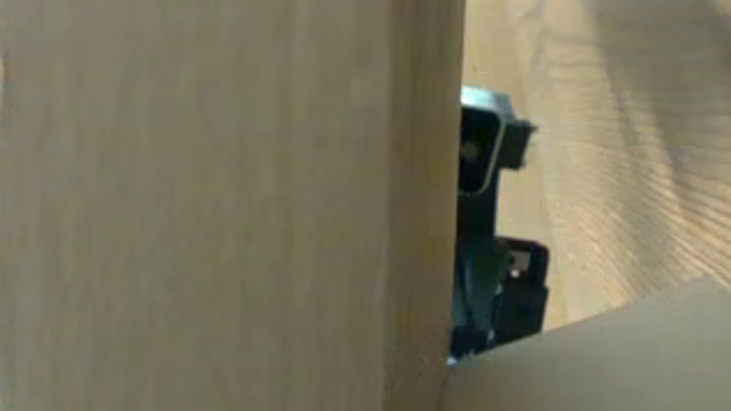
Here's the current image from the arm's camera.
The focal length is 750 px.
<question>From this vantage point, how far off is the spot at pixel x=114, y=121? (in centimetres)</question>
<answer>9.9</answer>
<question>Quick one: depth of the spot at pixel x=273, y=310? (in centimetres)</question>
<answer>9.8</answer>
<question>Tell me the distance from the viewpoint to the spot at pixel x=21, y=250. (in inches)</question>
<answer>4.0</answer>
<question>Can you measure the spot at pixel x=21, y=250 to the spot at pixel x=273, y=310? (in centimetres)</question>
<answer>3.3</answer>
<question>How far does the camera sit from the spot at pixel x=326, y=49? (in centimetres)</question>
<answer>9.6</answer>
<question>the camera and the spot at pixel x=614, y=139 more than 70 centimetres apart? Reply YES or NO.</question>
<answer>NO</answer>
